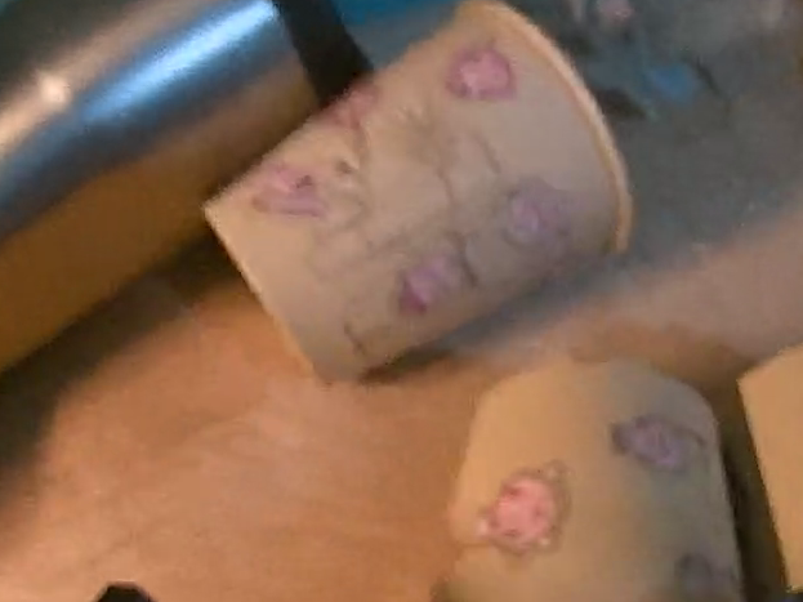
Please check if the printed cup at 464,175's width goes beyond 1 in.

yes

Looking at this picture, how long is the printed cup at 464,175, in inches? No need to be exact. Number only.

3

